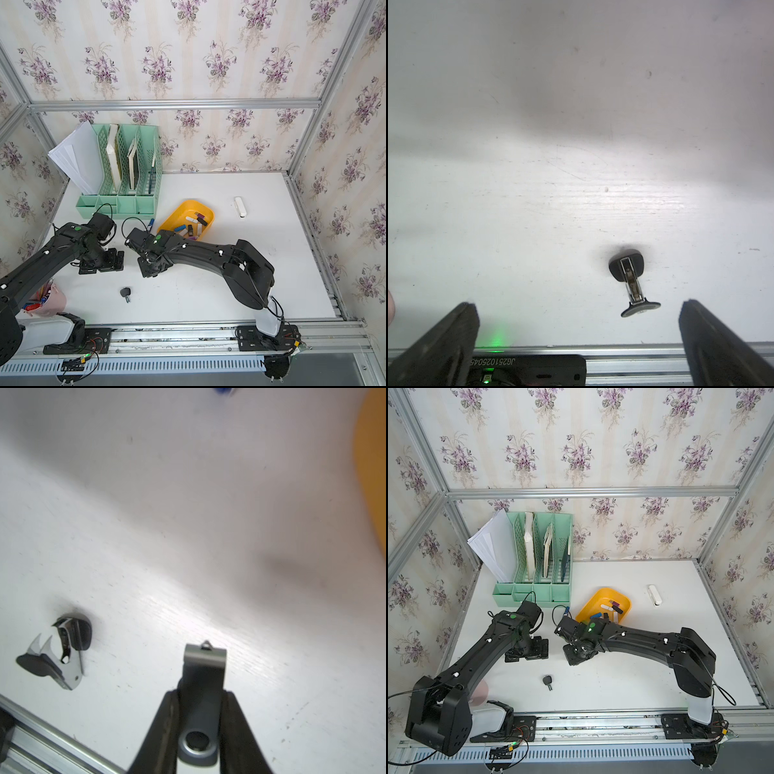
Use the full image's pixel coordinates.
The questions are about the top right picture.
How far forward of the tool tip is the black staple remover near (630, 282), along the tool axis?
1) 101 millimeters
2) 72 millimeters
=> 2) 72 millimeters
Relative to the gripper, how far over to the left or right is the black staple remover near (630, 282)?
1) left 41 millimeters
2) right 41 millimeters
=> 2) right 41 millimeters
